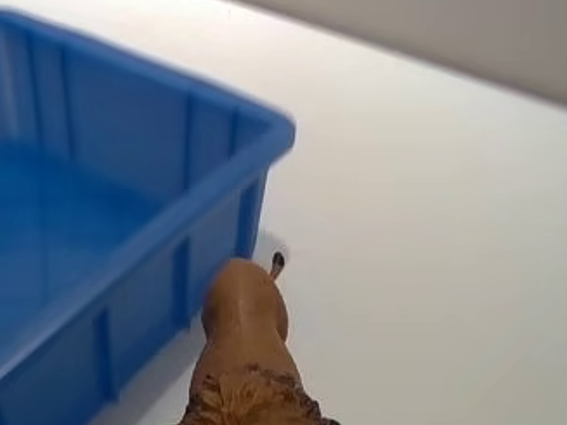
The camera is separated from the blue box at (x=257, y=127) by 11.5 inches.
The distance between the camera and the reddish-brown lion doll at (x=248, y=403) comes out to 5.9 inches.
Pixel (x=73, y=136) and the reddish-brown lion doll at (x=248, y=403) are 9.4 inches apart.
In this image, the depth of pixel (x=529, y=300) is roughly 13.0 inches.
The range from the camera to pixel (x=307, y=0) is 21.7 inches.
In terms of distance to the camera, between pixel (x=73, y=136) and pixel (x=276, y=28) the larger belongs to pixel (x=276, y=28).
